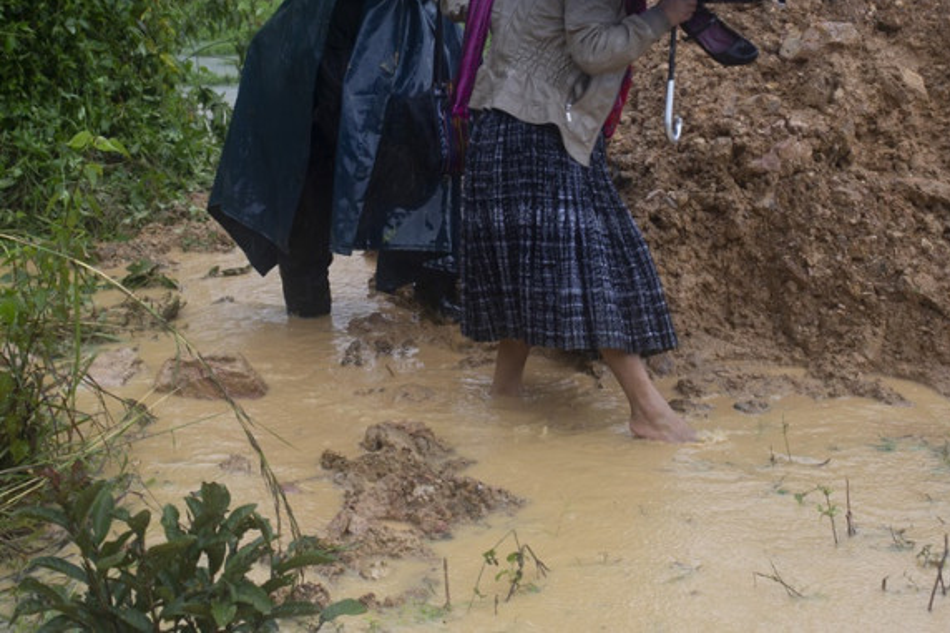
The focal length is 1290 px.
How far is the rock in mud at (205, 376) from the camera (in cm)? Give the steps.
Opposite edges: (155, 382), (266, 383)
Actual span ≈ 34.9 cm
Span in pixels = √((266 − 155)² + (383 − 382)²) = 111 px
Distance = focal length × actual span ÷ span in pixels = 1290 × 34.9 ÷ 111 = 405.6 cm
